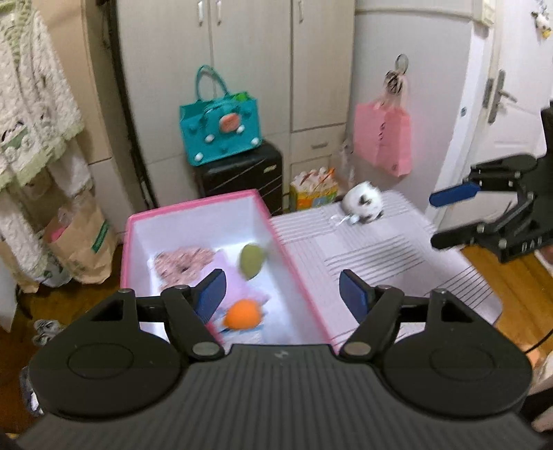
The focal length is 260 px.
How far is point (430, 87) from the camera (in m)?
0.758
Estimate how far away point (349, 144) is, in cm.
131.8
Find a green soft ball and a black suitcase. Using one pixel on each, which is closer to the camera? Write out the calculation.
Green soft ball: at (252, 260), depth ≈ 39.8 cm
Black suitcase: at (241, 172), depth ≈ 98.1 cm
Depths: 39.8 < 98.1
Closer: green soft ball
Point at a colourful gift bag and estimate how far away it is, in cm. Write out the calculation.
Pixel: (312, 190)
Edges: (289, 194), (336, 182)
Size in pixels = √((336 - 289)² + (194 - 182)²) = 49 px
Actual size ≈ 26.8 cm
Distance = focal length · actual size / size in pixels = 260 · 26.8 / 49 = 142.2 cm
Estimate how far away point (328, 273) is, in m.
0.418
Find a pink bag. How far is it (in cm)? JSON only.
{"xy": [384, 138], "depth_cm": 100.5}
